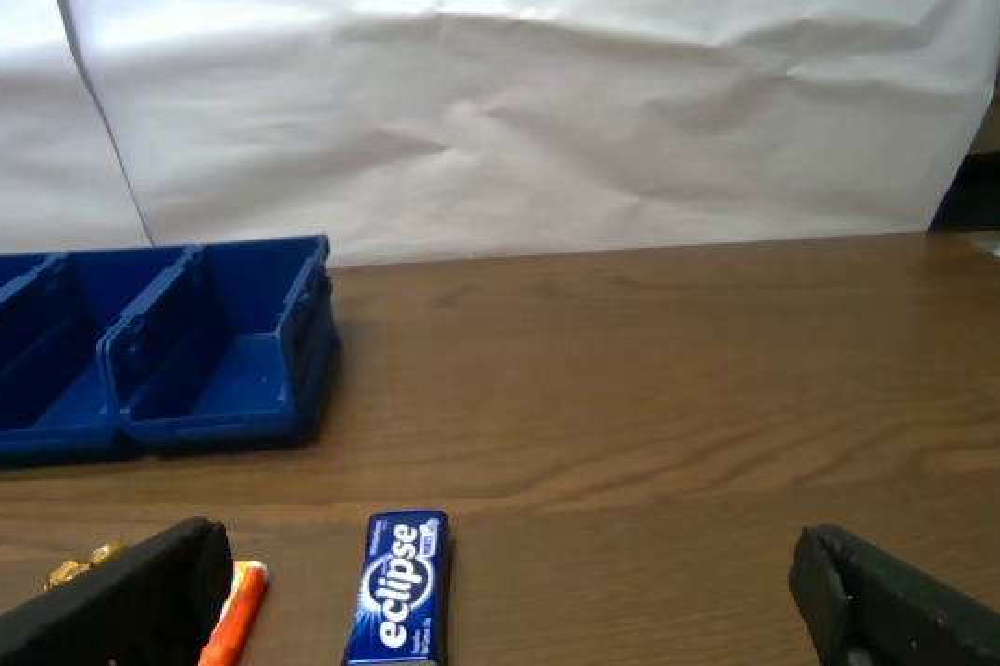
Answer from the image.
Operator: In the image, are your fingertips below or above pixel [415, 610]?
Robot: The fingertips appear above pixel [415, 610] in the image.
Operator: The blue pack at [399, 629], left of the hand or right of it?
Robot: Left, no doubt.
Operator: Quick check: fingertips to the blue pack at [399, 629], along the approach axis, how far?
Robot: 3.4 inches.
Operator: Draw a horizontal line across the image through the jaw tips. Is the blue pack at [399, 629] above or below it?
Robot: In the image, the blue pack at [399, 629] is below the jaw tips.
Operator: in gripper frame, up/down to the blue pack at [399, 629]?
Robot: 5.8 inches down relative to the gripper axis.
